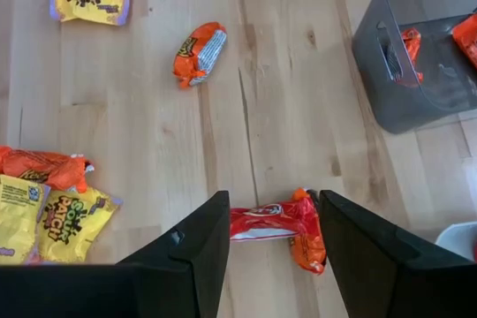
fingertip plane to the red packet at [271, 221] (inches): 4.4
